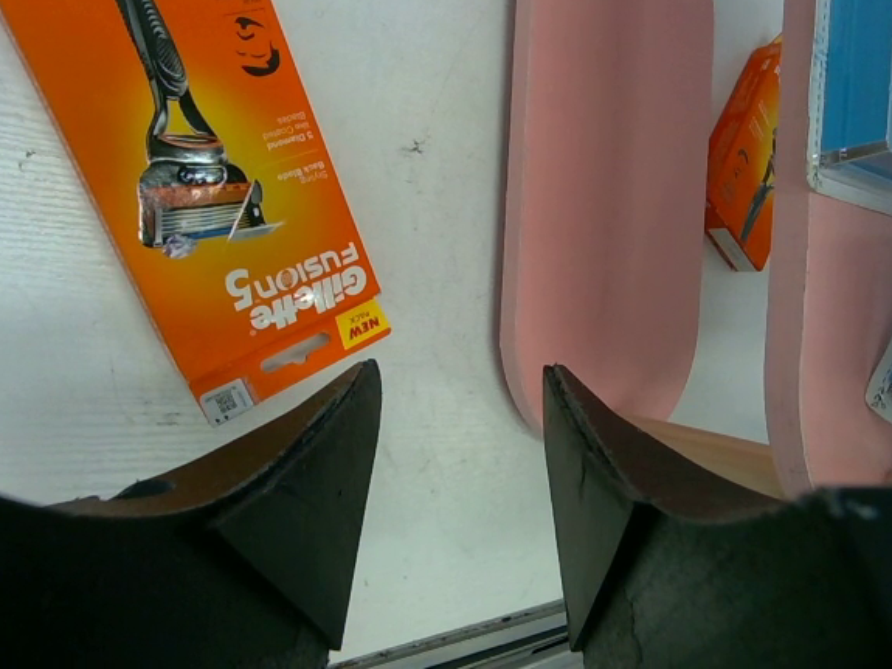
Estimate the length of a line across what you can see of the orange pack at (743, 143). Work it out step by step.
Actual size ≈ 18.0 cm
Endpoints: (736, 268), (748, 61)
Size in pixels = √((748 − 736)² + (268 − 61)²) = 207 px
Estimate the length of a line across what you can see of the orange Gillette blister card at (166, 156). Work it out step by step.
Actual size ≈ 9.9 cm
Endpoints: (91, 193), (303, 90)
Size in pixels = √((303 − 91)² + (193 − 90)²) = 236 px
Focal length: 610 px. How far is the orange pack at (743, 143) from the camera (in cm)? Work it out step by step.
Depth = focal length × actual size / size in pixels = 610 × 18.0 / 207 = 53.0 cm
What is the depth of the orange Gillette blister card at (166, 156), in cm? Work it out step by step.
Depth = focal length × actual size / size in pixels = 610 × 9.9 / 236 = 25.6 cm
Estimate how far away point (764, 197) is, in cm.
52.0
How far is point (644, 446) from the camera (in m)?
0.093
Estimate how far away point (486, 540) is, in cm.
39.0
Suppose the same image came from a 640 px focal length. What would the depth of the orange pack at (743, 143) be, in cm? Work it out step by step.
Depth = focal length × actual size / size in pixels = 640 × 18.0 / 207 = 55.7 cm
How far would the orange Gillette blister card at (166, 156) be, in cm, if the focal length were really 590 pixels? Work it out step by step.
Depth = focal length × actual size / size in pixels = 590 × 9.9 / 236 = 24.8 cm
